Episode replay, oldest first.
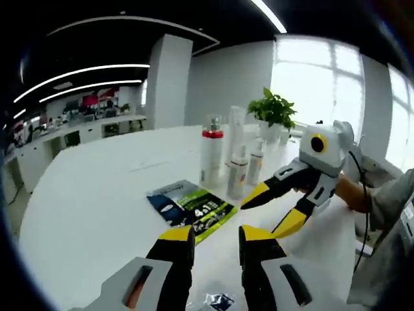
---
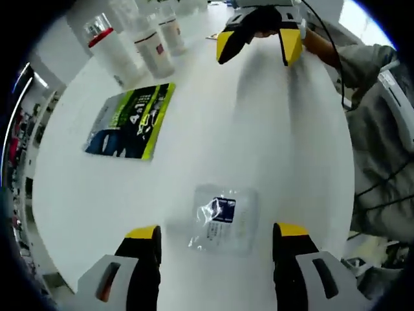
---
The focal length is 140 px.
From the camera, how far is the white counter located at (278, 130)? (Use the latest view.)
roughly 5.5 in
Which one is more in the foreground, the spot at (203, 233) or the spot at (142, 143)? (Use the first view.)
the spot at (203, 233)
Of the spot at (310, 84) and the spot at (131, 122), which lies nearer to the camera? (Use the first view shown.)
the spot at (310, 84)
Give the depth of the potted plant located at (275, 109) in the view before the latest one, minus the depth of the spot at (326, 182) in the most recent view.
28.0 in
